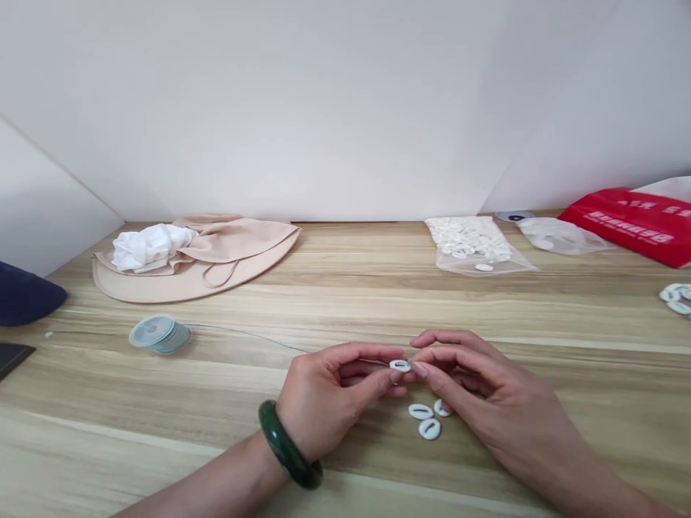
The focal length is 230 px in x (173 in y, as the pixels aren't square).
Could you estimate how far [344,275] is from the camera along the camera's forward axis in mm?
347

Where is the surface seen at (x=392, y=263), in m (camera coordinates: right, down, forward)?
(0.070, 0.009, 0.370)

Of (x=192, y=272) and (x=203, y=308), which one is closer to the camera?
(x=203, y=308)

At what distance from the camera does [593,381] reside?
0.790 ft

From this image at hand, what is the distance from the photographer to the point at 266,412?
0.519ft

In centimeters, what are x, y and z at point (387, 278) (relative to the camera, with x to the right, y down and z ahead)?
(5.8, 3.8, 34.1)

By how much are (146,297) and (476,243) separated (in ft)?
1.721

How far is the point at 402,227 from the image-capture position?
45.1 centimetres

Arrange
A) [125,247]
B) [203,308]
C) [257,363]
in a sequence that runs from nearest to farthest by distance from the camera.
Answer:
1. [257,363]
2. [203,308]
3. [125,247]

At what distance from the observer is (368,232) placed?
17.20 inches

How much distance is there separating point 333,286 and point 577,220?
403 mm

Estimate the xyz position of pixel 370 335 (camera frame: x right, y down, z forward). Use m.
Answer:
(0.027, 0.117, 0.269)

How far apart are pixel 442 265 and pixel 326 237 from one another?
0.200m

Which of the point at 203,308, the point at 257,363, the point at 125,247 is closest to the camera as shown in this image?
the point at 257,363

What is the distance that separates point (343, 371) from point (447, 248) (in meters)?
0.279

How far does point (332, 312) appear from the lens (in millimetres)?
293

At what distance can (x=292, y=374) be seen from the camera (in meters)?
0.175

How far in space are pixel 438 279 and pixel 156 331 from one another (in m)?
0.368

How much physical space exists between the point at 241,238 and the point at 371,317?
293 millimetres

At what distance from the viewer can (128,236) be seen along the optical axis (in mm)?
328

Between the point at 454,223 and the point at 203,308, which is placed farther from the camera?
the point at 454,223

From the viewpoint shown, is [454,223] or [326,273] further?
[454,223]

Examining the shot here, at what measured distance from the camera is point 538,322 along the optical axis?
11.24 inches
